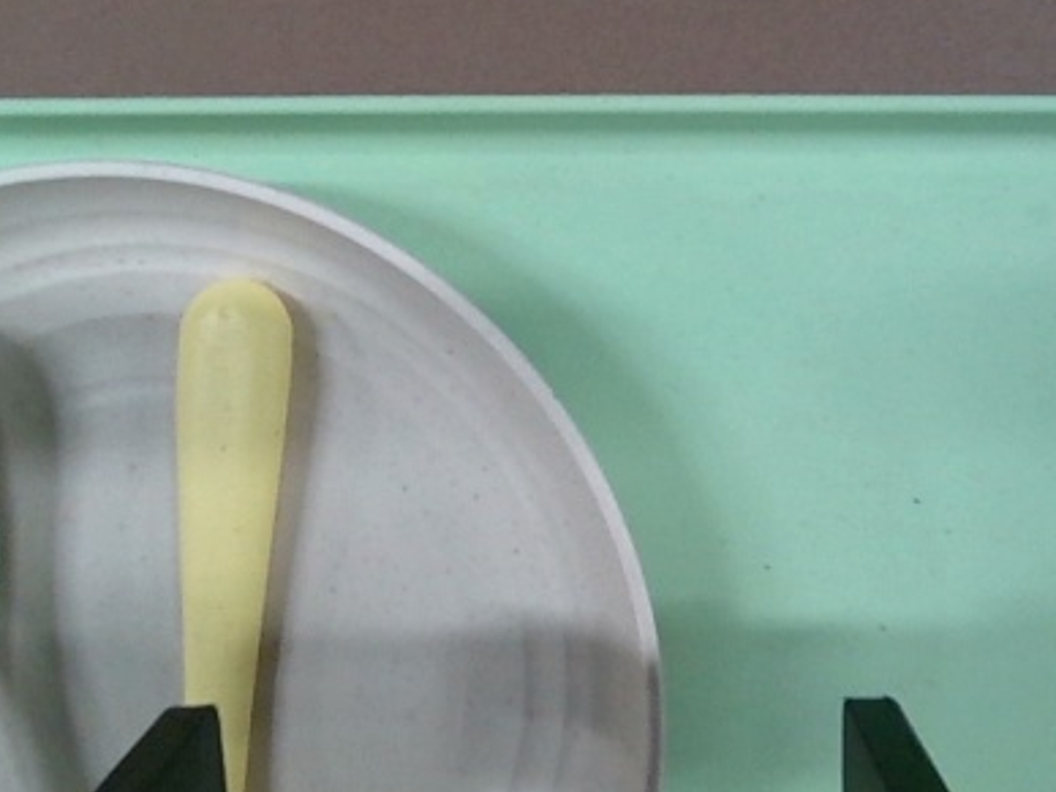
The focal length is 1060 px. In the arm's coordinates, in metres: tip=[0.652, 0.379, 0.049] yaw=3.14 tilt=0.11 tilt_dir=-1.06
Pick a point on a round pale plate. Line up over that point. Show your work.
Round pale plate: at (455, 714)
Going straight down, the gripper lands at: (559, 643)
Gap right in the picture ~ -0.022 m
Gap up in the picture ~ -0.015 m
Picture right, in the arm's axes = (cos(yaw), sin(yaw)) = (cos(3.14), sin(3.14)) = (-1.000, 0.002)
Picture up, in the arm's axes = (-sin(yaw), cos(yaw)) = (-0.002, -1.000)
Move = gap right * picture right + gap up * picture up = -0.022 * (-1.000, 0.002) + (-0.015) * (-0.002, -1.000) = (0.022, 0.015) m
Goal = tip + move = (0.652, 0.379) + (0.022, 0.015) = (0.674, 0.394) m
Distance to move = sqrt(0.022**2 + 0.015**2) = 0.027 m
Lined up to begin with (within 0.02 m)? 0.027 >= 0.02, so no
